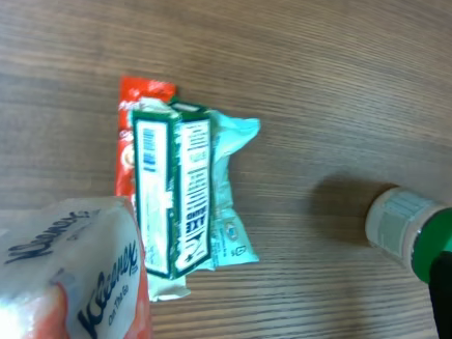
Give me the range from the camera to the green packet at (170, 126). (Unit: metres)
about 0.167m
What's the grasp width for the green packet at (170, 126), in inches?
about 1.6in
